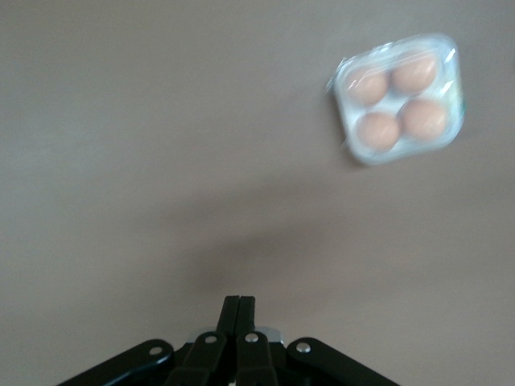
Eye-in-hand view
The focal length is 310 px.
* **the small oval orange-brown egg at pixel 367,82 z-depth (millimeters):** 290
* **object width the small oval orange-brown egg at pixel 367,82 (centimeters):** 3.9
